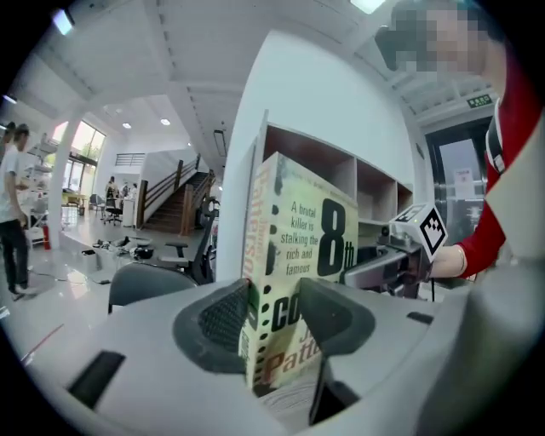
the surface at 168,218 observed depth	308.8 cm
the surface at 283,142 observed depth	34.8 cm
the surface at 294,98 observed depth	43.6 cm
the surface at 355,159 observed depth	36.4 cm
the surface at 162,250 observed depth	157.6 cm
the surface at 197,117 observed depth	201.9 cm
